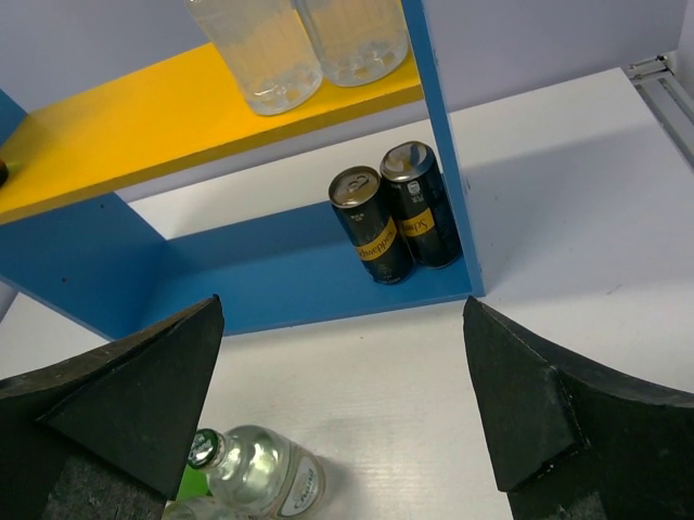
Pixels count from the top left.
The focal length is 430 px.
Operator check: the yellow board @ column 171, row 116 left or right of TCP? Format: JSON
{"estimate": "left"}

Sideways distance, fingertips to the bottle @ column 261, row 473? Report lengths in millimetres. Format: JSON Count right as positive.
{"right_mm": -67}

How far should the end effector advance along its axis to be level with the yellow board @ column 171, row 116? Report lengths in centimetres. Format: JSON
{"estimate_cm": 25.5}

